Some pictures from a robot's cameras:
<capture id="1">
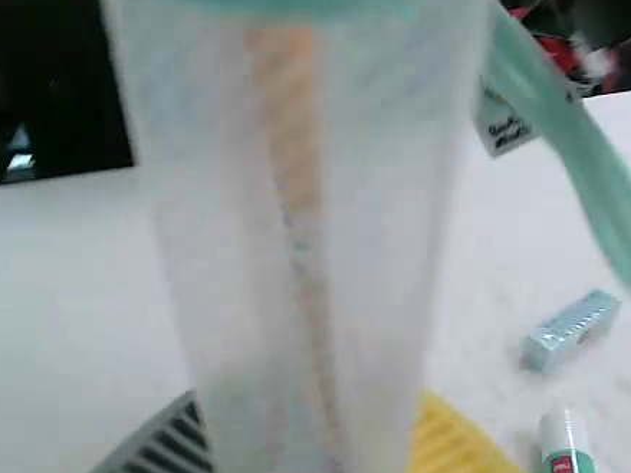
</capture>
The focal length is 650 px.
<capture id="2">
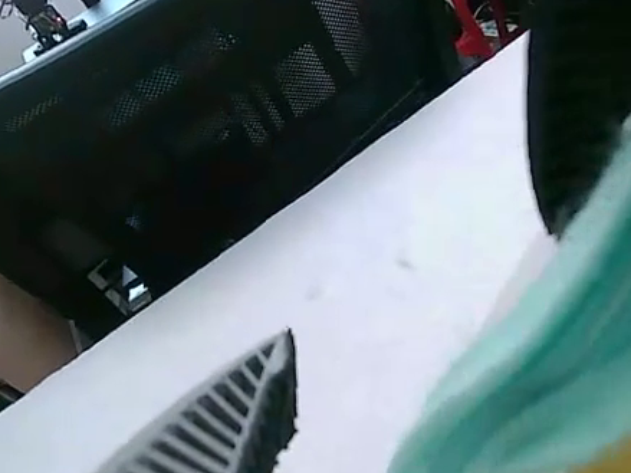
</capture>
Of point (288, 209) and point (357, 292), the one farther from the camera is point (288, 209).
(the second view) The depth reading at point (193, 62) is 56.1 centimeters.
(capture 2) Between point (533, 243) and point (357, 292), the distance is 11.6 centimeters.
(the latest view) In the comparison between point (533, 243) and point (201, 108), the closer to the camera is point (533, 243).
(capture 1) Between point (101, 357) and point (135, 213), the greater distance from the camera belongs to point (135, 213).
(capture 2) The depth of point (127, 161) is 58.6 centimeters.
